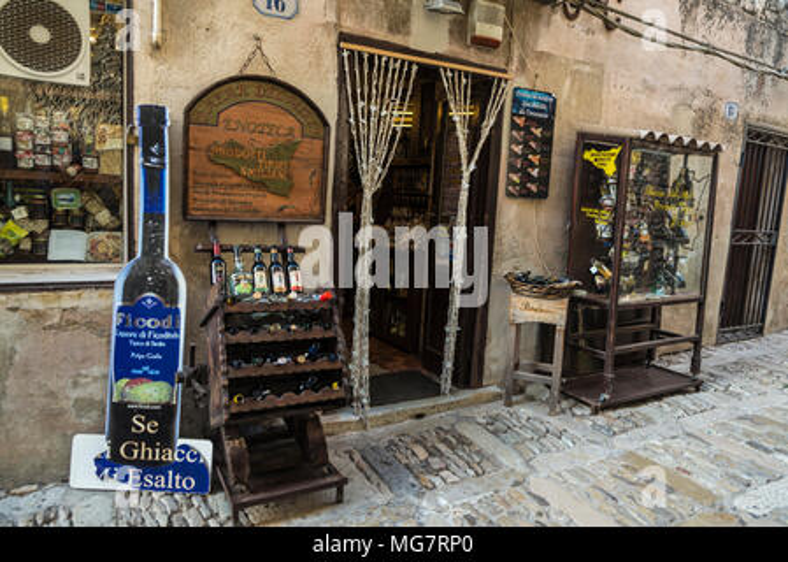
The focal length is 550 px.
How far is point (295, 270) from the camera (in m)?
3.381
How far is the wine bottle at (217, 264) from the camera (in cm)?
326.2
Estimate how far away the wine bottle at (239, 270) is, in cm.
321.1
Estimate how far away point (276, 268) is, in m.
3.355
